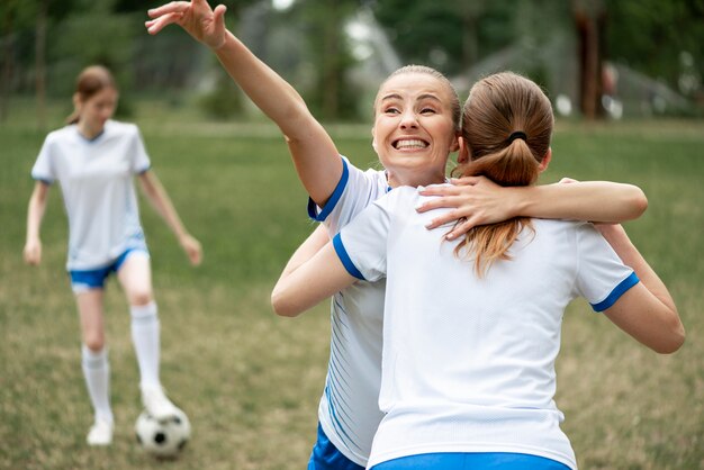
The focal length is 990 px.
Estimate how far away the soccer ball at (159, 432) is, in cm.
507.8
